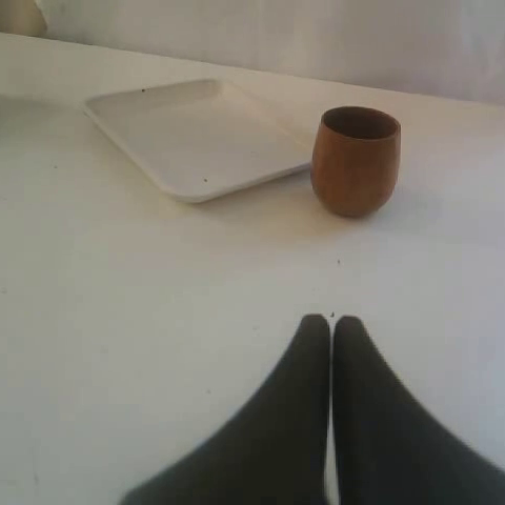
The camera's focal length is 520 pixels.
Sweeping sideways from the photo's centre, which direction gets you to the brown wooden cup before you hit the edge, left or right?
Right.

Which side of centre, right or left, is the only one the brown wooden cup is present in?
Right.

